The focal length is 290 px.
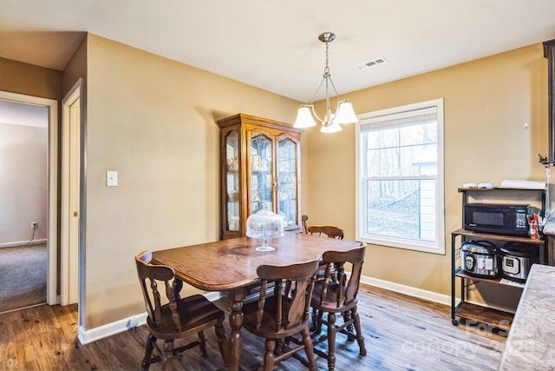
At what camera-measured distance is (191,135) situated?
120 inches

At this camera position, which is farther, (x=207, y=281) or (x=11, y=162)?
(x=11, y=162)

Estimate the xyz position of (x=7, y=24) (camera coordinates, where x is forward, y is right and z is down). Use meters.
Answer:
(2.22, -2.06, -1.22)

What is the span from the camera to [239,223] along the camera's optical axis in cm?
309

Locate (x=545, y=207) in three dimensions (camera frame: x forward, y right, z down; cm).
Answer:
(247, 226, 18)

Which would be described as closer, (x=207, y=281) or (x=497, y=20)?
(x=207, y=281)

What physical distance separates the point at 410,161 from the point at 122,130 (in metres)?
3.05

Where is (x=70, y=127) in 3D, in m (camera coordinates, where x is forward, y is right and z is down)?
(3.06, -2.17, -0.61)

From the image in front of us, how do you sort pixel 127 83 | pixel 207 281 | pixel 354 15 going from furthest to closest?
pixel 127 83
pixel 354 15
pixel 207 281

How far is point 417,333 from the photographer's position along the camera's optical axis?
246cm

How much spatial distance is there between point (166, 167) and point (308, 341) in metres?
2.00

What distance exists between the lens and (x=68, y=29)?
232 cm

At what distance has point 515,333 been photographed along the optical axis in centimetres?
71

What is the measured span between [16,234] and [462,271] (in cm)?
772

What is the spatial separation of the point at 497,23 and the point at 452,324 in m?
2.52

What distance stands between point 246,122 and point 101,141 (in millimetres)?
1345

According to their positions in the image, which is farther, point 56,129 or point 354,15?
point 56,129

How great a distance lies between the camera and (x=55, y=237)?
303cm

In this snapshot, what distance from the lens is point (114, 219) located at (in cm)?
249

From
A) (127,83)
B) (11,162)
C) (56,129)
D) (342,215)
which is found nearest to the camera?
(127,83)

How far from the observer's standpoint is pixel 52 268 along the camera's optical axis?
3029 millimetres

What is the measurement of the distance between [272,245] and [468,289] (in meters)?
2.09

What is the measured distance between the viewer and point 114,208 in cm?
250
